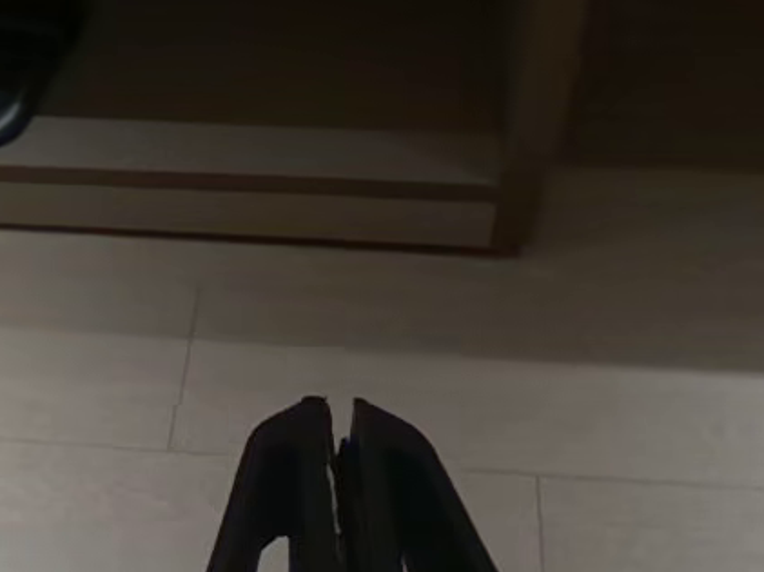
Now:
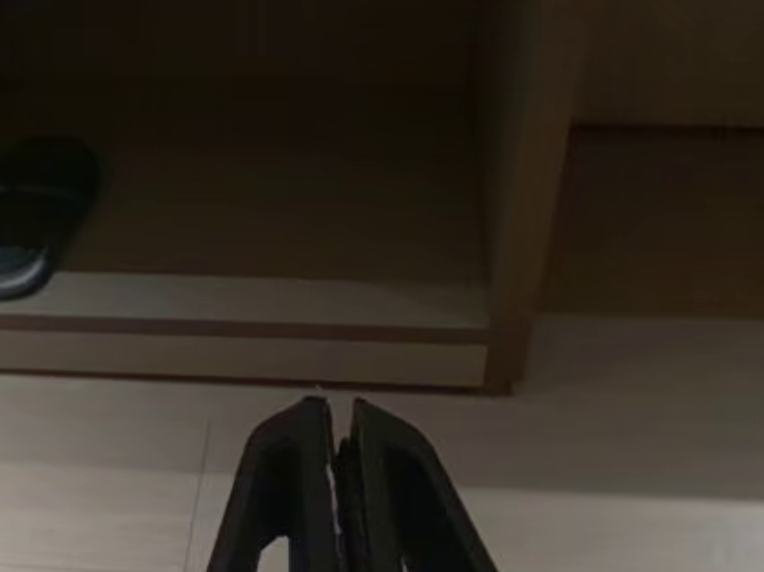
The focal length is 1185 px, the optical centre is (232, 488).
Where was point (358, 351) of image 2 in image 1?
[358, 208]
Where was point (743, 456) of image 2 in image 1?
[761, 326]
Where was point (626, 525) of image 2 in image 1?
[637, 400]
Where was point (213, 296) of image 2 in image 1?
[203, 146]
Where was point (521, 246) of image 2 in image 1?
[538, 95]
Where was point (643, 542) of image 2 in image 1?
[653, 418]
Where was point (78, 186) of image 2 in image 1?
[58, 19]
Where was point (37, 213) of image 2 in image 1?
[12, 50]
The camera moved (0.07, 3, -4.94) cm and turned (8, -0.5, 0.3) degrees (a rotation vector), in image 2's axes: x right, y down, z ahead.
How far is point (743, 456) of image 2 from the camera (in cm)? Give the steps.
Match in image 1: (761, 326)
Lens distortion: small
With the camera's turn undone = (761, 326) rotated by (-8, 0.5, -0.3) degrees = (768, 489)
Parallax in y = 489 − 456 = 33 px
Pixels from centre = 489 − 488 = 1 px
Depth = (focal length × move down − pixels from centre × move ahead) ÷ parallax = (1185 × 3 − 1 × (-4.94)) ÷ 33 = (3555 − (-4.94)) ÷ 33 = 3559.94 ÷ 33 = 107.9 cm
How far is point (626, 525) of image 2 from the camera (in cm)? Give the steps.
Match in image 1: (637, 400)
Lens distortion: small
With the camera's turn undone = (637, 400) rotated by (-8, 0.5, -0.3) degrees = (648, 564)
Parallax in y = 564 − 525 = 39 px
Pixels from centre = 564 − 488 = 76 px
Depth = (focal length × move down − pixels from centre × move ahead) ÷ parallax = (1185 × 3 − 76 × (-4.94)) ÷ 39 = (3555 − (-375.44)) ÷ 39 = 3930.44 ÷ 39 = 100.8 cm
